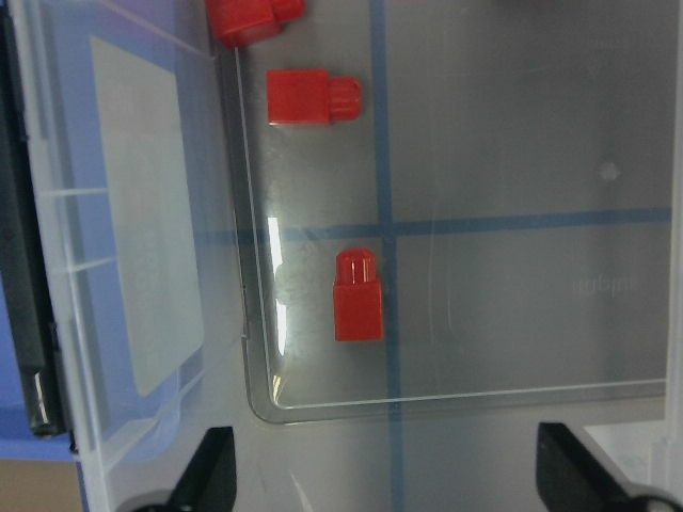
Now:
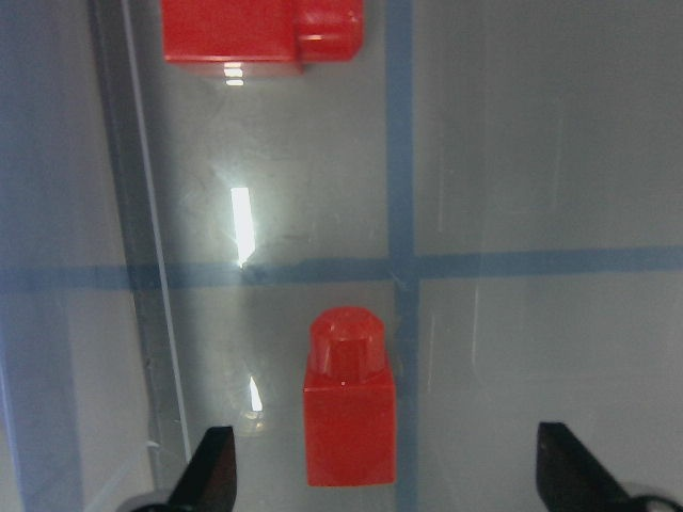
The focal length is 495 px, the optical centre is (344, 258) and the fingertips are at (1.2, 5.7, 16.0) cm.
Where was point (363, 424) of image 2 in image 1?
[364, 304]
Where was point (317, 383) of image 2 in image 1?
[340, 284]
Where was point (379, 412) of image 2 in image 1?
[373, 298]
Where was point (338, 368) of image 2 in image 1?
[351, 275]
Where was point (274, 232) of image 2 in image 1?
[317, 210]
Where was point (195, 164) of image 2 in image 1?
[275, 174]
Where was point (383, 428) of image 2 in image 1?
[375, 306]
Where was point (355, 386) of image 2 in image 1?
[360, 284]
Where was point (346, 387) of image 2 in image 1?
[355, 285]
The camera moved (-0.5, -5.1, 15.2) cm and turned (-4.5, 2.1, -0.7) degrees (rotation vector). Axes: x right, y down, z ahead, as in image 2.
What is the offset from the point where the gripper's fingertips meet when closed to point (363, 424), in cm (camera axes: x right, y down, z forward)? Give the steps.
Match in image 1: (364, 304)
Lens distortion: small
Without the rotation = (364, 304) rotated by (4.5, -2.1, 0.7) degrees = (345, 265)
Parallax in y = 265 − 424 = -159 px
Pixels from centre = 265 − 258 = 7 px
Depth = (focal length × move down − pixels from centre × move ahead) ÷ parallax = (495 × (-5.1) − 7 × 15.2) ÷ (-159) = (-2524.5 − 106.4) ÷ (-159) = -2630.9 ÷ (-159) = 16.5 cm
Right of the camera = (x − centre x) × depth ÷ focal length = (363 − 344) × 16.5 ÷ 495 = 0.6 cm
Down from the camera = (y − centre y) × depth ÷ focal length = (424 − 258) × 16.5 ÷ 495 = 5.5 cm
From the fingertips = (right, down, depth) − fingertips = (0.6, 5.5, 16.5) − (1.2, 5.7, 16.0) = (-0.6, -0.2, 0.5) cm
Between the fingers? yes
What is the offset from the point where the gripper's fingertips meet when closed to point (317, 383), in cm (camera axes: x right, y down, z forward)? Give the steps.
Match in image 1: (340, 284)
Lens distortion: small
Without the rotation = (340, 284) rotated by (4.5, -2.1, 0.7) degrees = (322, 245)
Parallax in y = 245 − 383 = -138 px
Pixels from centre = 245 − 258 = -13 px
Depth = (focal length × move down − pixels from centre × move ahead) ÷ parallax = (495 × (-5.1) − (-13) × 15.2) ÷ (-138) = (-2524.5 − (-197.6)) ÷ (-138) = -2326.9 ÷ (-138) = 16.9 cm
Right of the camera = (x − centre x) × depth ÷ focal length = (317 − 344) × 16.9 ÷ 495 = -0.9 cm
Down from the camera = (y − centre y) × depth ÷ focal length = (383 − 258) × 16.9 ÷ 495 = 4.3 cm
From the fingertips = (right, down, depth) − fingertips = (-0.9, 4.3, 16.9) − (1.2, 5.7, 16.0) = (-2.1, -1.4, 0.9) cm
Between the fingers? maybe
